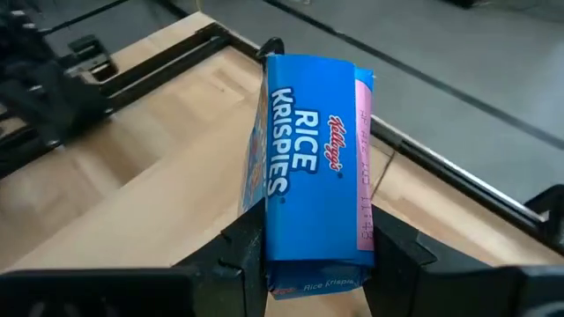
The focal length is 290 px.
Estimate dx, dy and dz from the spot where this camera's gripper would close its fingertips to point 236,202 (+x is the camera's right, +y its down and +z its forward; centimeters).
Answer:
(-6.4, 2.8, 19.8)

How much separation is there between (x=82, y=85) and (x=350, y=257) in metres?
0.446

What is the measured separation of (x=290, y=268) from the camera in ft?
0.255

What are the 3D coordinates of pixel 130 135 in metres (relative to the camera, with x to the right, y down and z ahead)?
(-0.296, -0.045, 0.541)

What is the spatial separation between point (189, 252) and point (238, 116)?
173mm

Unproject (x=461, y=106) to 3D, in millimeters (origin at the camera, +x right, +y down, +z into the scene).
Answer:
(1040, -309, 1681)

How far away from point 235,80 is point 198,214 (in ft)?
1.286

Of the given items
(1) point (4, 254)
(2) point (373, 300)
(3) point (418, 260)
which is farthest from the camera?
(1) point (4, 254)

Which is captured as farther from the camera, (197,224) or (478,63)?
(478,63)

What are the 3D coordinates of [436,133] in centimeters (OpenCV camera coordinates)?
(83.7, -14.2, 157.9)

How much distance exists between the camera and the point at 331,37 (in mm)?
2111

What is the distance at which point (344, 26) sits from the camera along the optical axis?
2180 mm

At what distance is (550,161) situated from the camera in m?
1.461

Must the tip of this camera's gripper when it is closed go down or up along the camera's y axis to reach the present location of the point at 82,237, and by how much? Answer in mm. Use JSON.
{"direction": "down", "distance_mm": 60}

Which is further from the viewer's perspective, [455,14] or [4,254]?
[455,14]

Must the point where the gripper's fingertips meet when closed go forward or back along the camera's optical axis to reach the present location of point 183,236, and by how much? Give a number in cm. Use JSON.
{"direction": "forward", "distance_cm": 17.6}

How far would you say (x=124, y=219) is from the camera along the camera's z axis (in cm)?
29.4

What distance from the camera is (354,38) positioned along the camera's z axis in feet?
6.871

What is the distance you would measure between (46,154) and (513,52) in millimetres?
2582

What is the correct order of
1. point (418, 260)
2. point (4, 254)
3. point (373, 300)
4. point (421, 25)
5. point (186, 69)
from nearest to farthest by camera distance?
point (418, 260) < point (373, 300) < point (4, 254) < point (186, 69) < point (421, 25)

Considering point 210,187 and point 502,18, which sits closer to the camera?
point 210,187

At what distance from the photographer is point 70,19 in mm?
2383

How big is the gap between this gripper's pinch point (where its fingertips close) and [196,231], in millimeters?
214

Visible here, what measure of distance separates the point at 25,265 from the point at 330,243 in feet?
1.087

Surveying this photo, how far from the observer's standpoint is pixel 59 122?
357mm

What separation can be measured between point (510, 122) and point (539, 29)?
1078 millimetres

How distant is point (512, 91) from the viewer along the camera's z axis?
174.5 cm
